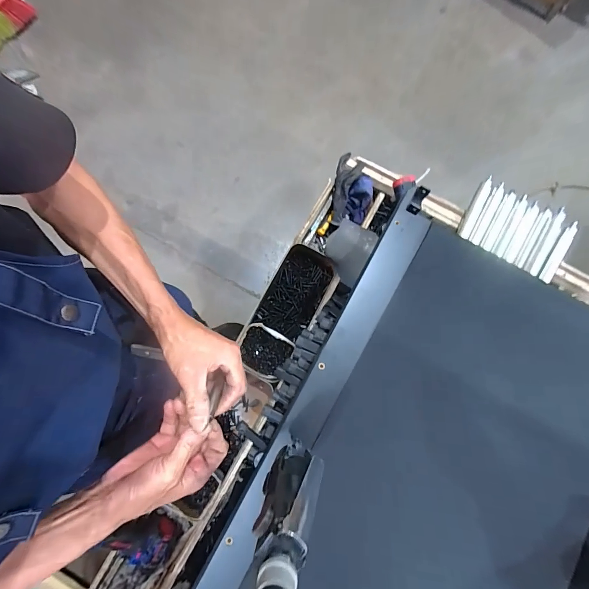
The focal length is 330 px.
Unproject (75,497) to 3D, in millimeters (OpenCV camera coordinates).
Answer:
(-235, 218, 358)

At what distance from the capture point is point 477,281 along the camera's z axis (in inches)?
20.50

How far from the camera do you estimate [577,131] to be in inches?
62.75

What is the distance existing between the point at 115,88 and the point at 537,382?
2.081m

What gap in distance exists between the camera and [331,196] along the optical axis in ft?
2.926

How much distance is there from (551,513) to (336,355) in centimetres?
34.5

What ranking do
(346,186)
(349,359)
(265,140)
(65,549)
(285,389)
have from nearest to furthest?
(65,549)
(349,359)
(285,389)
(346,186)
(265,140)

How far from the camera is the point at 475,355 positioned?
0.510 metres

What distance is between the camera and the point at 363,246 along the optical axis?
571 millimetres

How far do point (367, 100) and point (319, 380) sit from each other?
1606 millimetres

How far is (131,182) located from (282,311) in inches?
44.43

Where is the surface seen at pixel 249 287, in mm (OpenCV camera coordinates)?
(-193, -30, 1441)

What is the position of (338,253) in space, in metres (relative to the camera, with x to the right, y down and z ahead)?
(0.077, -0.072, 0.584)

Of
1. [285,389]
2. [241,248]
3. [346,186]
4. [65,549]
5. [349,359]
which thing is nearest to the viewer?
[65,549]

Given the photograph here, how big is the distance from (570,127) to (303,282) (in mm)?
1702

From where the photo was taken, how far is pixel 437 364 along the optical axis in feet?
1.718

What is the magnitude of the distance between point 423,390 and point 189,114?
1.693m

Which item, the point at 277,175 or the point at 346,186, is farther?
the point at 277,175

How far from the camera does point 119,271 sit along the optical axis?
0.393 meters

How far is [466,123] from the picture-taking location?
1581mm

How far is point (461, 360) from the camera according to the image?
1.683 feet

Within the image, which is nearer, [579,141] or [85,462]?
[85,462]

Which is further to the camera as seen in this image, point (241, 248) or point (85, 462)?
point (241, 248)
